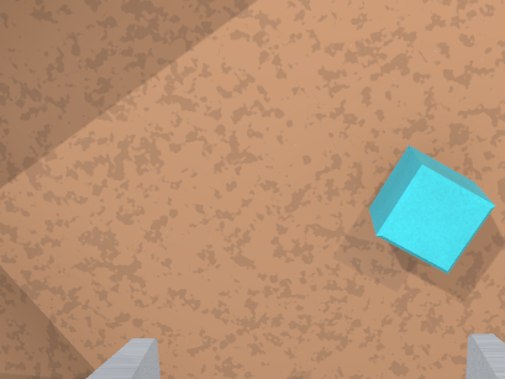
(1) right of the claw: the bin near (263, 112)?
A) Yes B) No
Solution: B
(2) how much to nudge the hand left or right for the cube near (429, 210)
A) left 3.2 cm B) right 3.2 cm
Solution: B
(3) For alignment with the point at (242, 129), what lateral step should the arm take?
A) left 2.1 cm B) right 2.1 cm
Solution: A
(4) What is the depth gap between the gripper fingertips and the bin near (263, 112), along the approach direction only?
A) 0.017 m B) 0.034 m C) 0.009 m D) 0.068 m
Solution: D
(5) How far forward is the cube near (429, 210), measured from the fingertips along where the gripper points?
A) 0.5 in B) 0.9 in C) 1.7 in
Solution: C
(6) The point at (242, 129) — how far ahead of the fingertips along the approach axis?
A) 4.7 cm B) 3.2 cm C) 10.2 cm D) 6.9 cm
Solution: D
